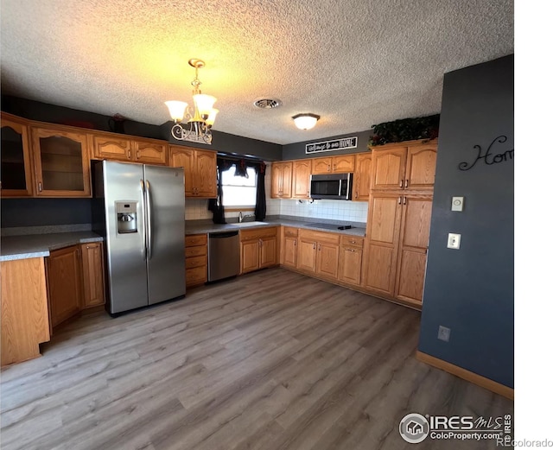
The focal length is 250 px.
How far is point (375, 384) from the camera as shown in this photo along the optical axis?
6.38 ft

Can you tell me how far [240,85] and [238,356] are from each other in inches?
96.9

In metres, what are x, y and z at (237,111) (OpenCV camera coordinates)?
(-0.47, -1.37, 3.04)

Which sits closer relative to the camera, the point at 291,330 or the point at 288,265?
the point at 291,330

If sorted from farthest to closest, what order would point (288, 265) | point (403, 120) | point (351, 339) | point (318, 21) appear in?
point (288, 265) → point (403, 120) → point (351, 339) → point (318, 21)

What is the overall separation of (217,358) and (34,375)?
1.40 meters

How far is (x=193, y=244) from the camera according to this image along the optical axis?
3.68 metres

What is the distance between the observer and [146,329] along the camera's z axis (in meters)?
2.65

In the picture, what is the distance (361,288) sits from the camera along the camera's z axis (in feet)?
12.3

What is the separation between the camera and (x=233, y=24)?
1496mm

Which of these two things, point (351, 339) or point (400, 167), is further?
point (400, 167)

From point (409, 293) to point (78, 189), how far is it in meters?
4.25

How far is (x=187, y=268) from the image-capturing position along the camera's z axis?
143 inches

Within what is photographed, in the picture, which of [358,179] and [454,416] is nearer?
[454,416]

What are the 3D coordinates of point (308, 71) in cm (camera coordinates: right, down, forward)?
(25, -124, 202)

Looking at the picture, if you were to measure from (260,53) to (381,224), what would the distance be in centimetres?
256

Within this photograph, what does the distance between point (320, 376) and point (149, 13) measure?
8.82ft

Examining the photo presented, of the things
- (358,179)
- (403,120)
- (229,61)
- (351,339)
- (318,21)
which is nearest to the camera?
(318,21)

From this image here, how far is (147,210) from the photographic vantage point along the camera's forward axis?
295 centimetres

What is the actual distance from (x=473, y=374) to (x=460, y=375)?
10cm

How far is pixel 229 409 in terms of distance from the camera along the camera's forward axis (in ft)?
5.55

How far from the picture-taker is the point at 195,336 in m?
2.53

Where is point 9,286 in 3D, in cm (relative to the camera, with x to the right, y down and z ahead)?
(-218, 50, 205)
